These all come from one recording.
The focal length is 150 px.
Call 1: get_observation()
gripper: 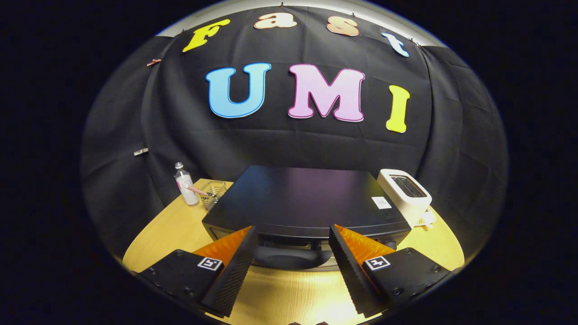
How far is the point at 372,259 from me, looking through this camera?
about 2.5 inches
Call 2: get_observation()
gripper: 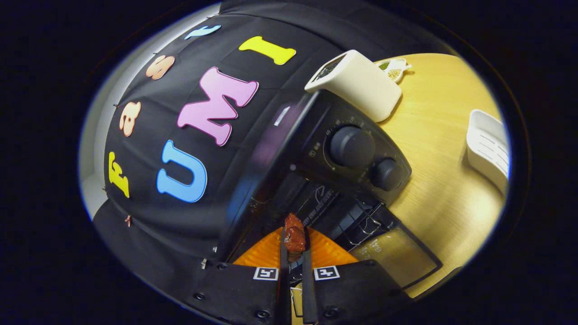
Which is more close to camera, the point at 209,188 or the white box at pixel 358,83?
the white box at pixel 358,83
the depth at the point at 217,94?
about 21.4 inches
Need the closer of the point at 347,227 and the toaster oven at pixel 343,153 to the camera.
the toaster oven at pixel 343,153
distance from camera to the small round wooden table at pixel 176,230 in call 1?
about 12.4 inches
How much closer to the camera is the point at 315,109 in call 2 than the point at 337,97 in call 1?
19.6 inches
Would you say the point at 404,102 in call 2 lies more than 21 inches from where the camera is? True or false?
false
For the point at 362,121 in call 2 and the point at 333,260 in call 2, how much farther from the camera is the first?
about 1.4 inches
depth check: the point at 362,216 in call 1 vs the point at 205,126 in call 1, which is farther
the point at 205,126 in call 1
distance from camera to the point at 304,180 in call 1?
about 11.3 inches
